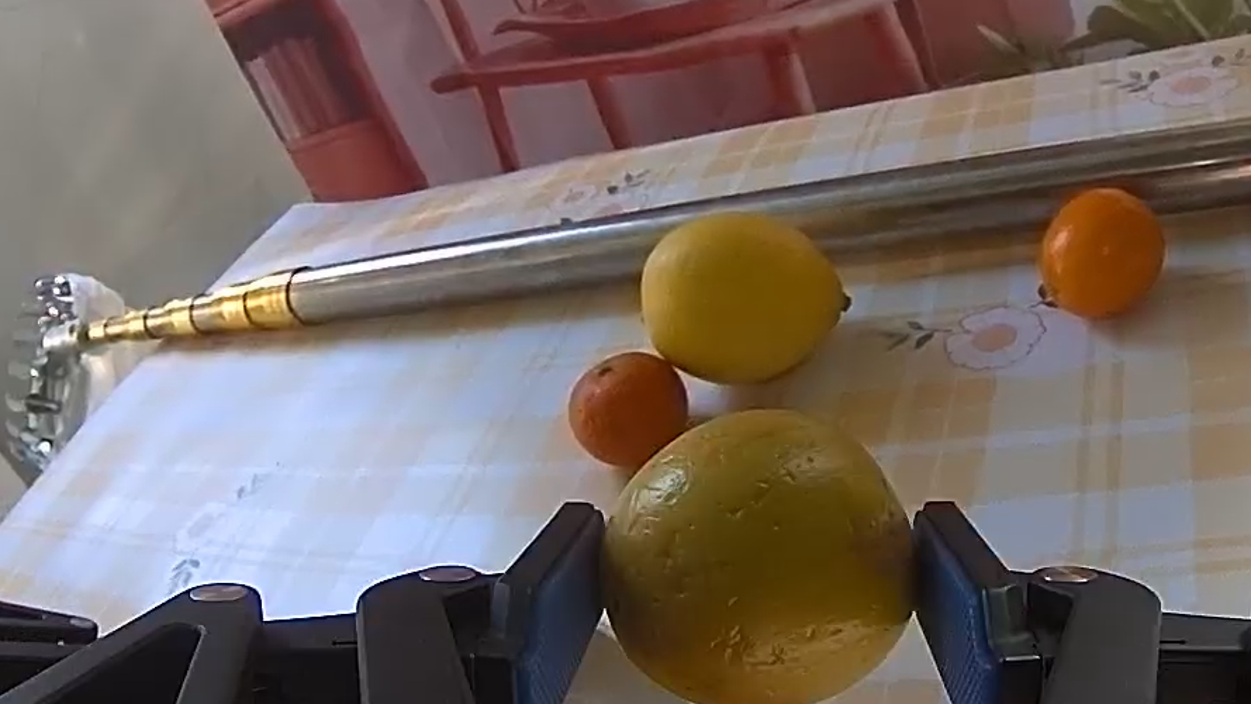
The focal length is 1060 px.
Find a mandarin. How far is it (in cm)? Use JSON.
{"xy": [628, 409], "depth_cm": 32.0}
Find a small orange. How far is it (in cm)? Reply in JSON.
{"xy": [1103, 252], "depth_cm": 29.7}
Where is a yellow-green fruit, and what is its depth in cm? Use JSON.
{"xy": [760, 555], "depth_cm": 12.0}
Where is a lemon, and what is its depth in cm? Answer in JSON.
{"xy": [742, 296], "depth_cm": 32.2}
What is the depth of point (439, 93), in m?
0.992
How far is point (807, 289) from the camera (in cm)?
32.7
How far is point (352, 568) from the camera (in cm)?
33.6
